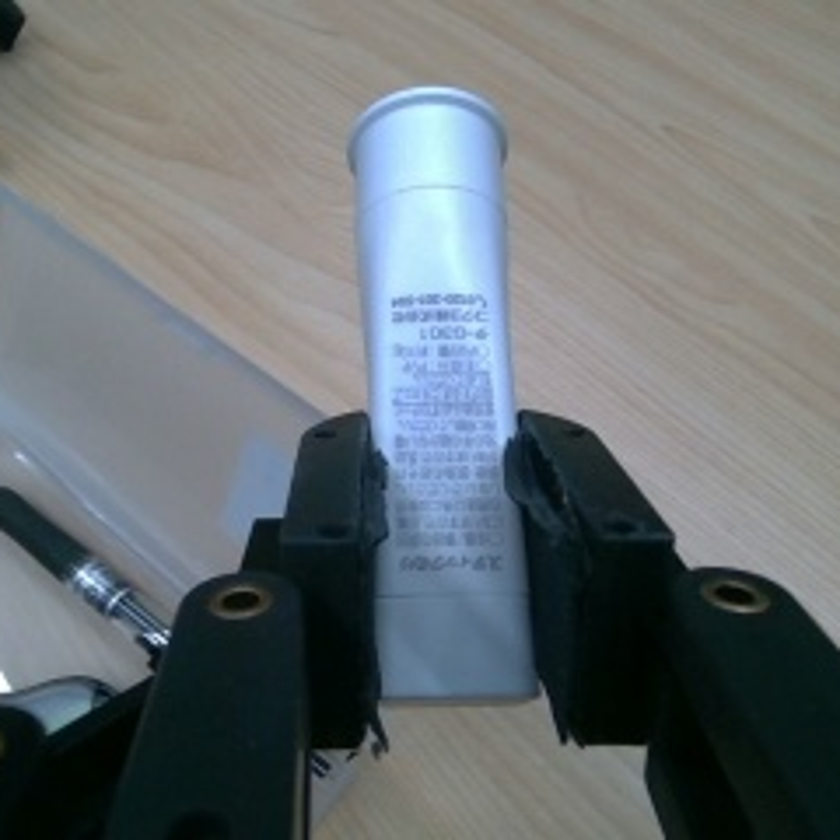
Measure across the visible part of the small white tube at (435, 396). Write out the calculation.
Real span ≈ 2.0 cm
Opposite edges: (367, 400), (514, 392)
Span in the image = sqrt((514 - 367)^2 + (400 - 392)^2) = 147 px
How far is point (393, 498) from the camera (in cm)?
9.4
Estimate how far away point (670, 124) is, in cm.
33.5
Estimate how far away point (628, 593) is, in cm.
7.3
